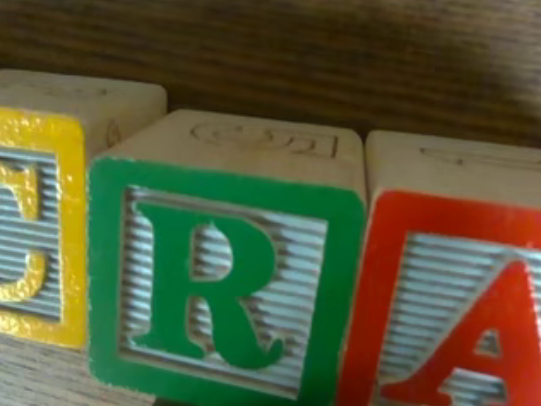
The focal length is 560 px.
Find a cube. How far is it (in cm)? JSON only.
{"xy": [228, 192], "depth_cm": 6.0}
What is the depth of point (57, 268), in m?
0.069
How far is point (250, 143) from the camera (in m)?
0.072
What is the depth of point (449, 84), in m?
0.079
